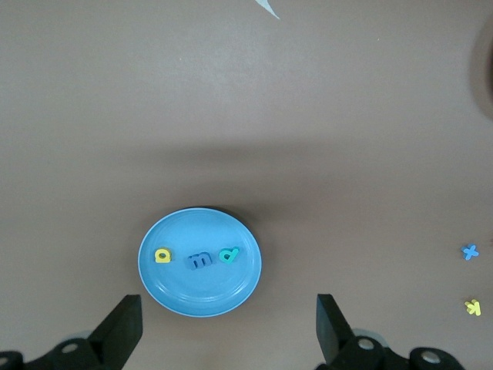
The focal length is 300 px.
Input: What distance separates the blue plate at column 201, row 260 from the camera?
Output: 495 millimetres
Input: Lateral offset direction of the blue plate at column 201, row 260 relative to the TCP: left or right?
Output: left
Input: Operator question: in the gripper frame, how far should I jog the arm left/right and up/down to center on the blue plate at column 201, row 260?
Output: 69 millimetres left / 85 millimetres down
